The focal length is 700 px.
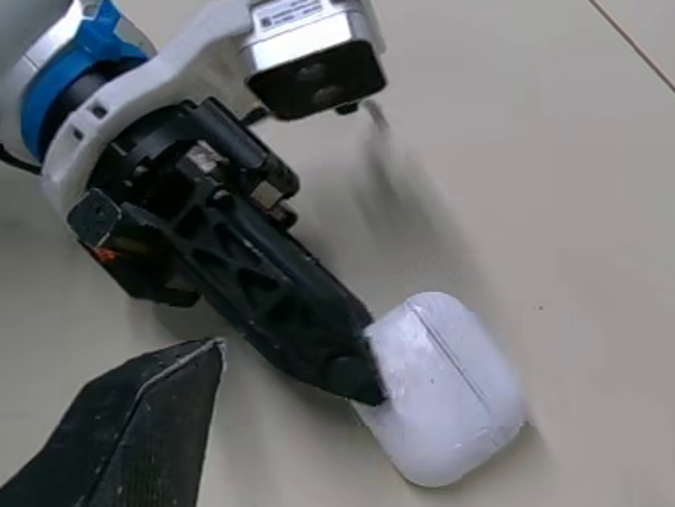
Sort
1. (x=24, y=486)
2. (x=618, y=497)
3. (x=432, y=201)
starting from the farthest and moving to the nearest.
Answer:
1. (x=432, y=201)
2. (x=618, y=497)
3. (x=24, y=486)

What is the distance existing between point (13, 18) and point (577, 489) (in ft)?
0.730

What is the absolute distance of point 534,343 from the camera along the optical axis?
0.228 meters

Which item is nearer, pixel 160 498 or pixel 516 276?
pixel 160 498

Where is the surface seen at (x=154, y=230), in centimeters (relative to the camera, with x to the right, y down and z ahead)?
(-5.2, -0.7, 20.6)

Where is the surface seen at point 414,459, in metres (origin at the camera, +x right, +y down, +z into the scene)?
(0.022, 0.059, 0.197)

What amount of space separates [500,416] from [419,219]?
0.096 metres

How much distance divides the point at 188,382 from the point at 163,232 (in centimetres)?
12.2

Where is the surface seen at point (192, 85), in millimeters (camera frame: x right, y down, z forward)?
(-42, -49, 211)

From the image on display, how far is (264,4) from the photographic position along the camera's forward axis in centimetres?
20.4

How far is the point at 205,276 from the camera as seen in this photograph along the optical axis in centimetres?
20.4

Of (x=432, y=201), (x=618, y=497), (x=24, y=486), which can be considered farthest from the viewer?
(x=432, y=201)

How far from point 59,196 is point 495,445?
0.146m

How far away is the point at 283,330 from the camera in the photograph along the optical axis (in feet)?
0.641

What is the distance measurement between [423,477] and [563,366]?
6.1 cm

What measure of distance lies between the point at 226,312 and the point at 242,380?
42mm

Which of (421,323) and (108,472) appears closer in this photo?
(108,472)

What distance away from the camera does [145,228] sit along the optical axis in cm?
20.4

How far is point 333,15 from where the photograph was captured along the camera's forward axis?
198 millimetres

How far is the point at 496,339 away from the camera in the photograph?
231 mm

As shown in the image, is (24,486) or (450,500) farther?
(450,500)

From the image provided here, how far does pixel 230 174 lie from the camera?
0.685 feet

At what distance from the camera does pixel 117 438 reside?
7.1 centimetres
